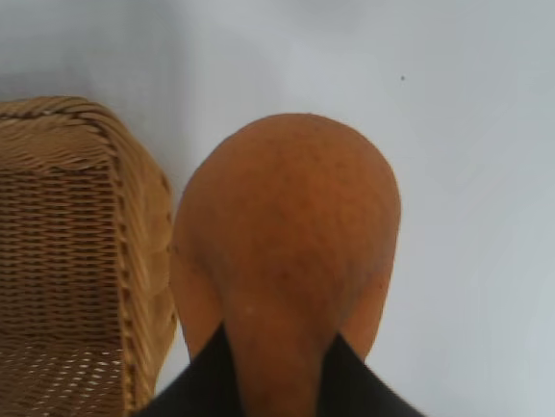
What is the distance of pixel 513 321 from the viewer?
11.18 inches

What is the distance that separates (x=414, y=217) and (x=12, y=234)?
27.7 centimetres

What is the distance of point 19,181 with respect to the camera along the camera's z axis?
0.34 meters

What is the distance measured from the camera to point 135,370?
0.773 feet

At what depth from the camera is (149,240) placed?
0.794ft

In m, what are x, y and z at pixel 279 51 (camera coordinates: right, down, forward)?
(0.001, -0.095, 0.294)

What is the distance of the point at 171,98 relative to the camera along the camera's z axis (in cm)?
31.1

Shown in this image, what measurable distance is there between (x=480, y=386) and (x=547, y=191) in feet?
0.40

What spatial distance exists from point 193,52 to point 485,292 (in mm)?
229

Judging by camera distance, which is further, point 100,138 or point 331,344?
point 100,138

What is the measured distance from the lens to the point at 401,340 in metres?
0.30

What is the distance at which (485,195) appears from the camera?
27.9 centimetres

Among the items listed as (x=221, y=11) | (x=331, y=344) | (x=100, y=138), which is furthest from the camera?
(x=221, y=11)

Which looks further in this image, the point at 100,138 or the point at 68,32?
the point at 68,32

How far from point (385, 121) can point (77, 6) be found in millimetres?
212

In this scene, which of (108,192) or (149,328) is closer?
(149,328)

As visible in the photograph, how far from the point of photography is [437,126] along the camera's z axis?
0.918ft

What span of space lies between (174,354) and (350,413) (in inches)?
11.16

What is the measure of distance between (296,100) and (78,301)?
0.669ft

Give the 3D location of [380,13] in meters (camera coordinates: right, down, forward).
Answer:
(0.059, -0.113, 0.280)

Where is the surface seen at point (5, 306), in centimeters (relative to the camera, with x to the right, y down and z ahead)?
(-19.8, 7.1, 35.4)

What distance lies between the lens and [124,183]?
0.23 m

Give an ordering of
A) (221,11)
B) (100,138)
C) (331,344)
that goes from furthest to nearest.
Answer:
1. (221,11)
2. (100,138)
3. (331,344)
